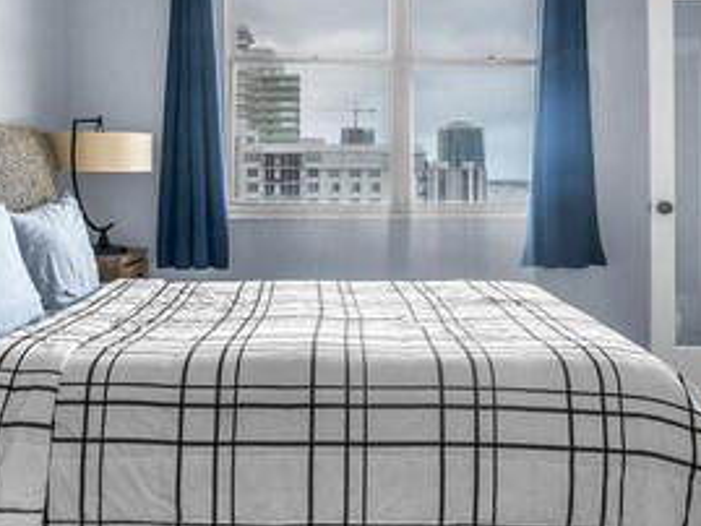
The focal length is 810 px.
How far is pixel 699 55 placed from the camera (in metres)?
4.21

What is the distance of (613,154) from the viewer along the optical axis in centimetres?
451

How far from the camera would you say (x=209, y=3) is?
4.27 m

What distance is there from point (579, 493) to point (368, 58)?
3.10 metres

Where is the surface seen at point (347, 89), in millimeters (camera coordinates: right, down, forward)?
(-15, -1007, 4596)

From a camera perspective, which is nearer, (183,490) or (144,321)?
(183,490)

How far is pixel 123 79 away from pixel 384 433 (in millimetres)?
3068

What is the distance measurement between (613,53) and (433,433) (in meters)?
3.18

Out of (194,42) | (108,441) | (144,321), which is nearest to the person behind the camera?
(108,441)

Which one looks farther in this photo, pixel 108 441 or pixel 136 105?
pixel 136 105

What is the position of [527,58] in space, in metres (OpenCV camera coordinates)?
(1.02, -1.18, 4.56)

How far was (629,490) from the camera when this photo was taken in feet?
6.60

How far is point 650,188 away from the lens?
14.3 ft

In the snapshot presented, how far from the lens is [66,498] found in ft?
6.64

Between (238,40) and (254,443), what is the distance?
3.06 m

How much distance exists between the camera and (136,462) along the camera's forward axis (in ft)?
6.63

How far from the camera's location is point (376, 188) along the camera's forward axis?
4.61 meters

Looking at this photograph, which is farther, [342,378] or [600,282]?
[600,282]

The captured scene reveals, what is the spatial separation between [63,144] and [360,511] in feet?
8.50

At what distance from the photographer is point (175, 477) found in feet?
6.62

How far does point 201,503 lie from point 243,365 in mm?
338

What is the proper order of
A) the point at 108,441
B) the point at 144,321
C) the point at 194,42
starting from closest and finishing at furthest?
the point at 108,441 < the point at 144,321 < the point at 194,42

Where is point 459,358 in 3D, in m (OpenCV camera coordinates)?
(0.28, 0.24, 2.12)
